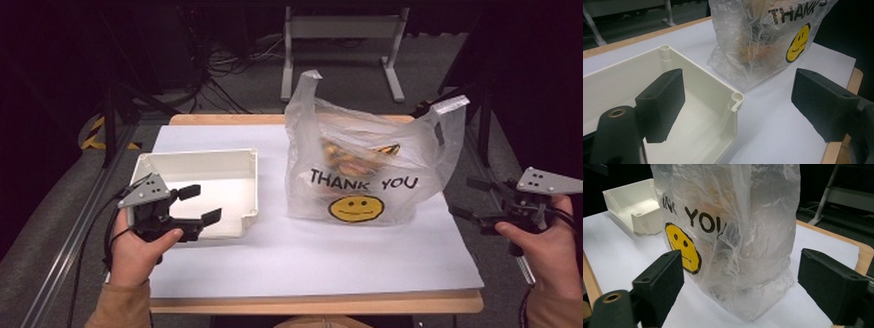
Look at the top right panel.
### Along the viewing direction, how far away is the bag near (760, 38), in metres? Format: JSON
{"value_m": 0.259}

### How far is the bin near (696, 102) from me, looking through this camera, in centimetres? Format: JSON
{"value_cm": 29.5}

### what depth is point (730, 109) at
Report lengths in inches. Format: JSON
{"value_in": 9.0}

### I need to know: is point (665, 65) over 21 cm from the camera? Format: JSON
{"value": true}

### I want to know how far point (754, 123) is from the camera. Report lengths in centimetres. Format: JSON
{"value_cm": 28.0}

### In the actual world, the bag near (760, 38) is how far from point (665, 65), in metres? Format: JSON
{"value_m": 0.192}

